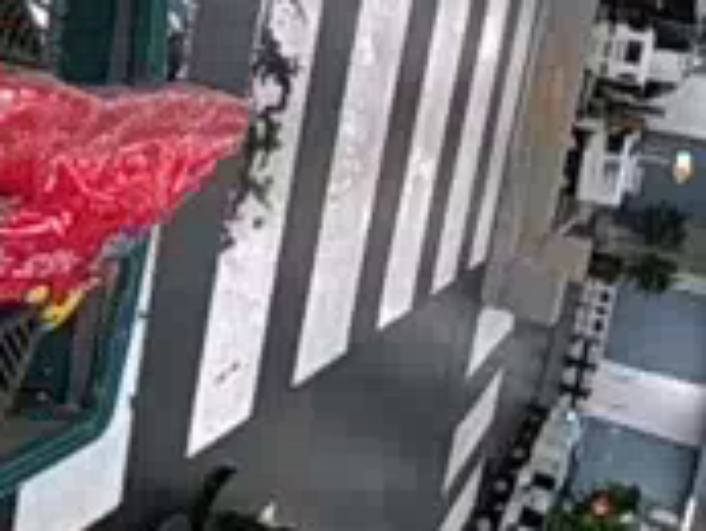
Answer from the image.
Q: Looking at this photo, what's the depth of the spot at pixel column 169, row 63? In m, please. Round it. Answer in a sentence.
A: Relative to the camera, the spot at pixel column 169, row 63 sits at a depth of 2.0 m.
Q: Tell me how far into the scene the spot at pixel column 291, row 91 sits, measured from the camera. In m, please. Round it. Answer in a sentence.
A: In this image, the depth of the spot at pixel column 291, row 91 is roughly 2.6 m.
Q: Give the 3D distance separating the spot at pixel column 169, row 63 and the spot at pixel column 606, row 414. In m, please. Round it. Answer in a sentence.
A: The distance from the spot at pixel column 169, row 63 to the spot at pixel column 606, row 414 is 12.9 m.
Q: Would you say the spot at pixel column 283, row 247 or the spot at pixel column 606, row 414 is farther from the camera? Answer in a sentence.
A: Comparing the spot at pixel column 283, row 247 with the spot at pixel column 606, row 414, the object at greater depth is the spot at pixel column 606, row 414.
Q: How much farther off is the spot at pixel column 606, row 128 than the spot at pixel column 214, row 500? In m, please. Round it. Answer in a sentence.
A: The camera's distance to the spot at pixel column 606, row 128 is greater than its distance to the spot at pixel column 214, row 500 by 5.9 m.
Q: Tell me the distance from the camera to the spot at pixel column 471, row 202. In m, please. Round it. Answer in a sentence.
A: Relative to the camera, the spot at pixel column 471, row 202 sits at a depth of 5.5 m.
Q: How far does the spot at pixel column 214, row 500 sit from the spot at pixel column 471, row 202? In m, please. Round it. Answer in a sentence.
A: The actual distance between the spot at pixel column 471, row 202 and the spot at pixel column 214, row 500 is close to 3.1 m.
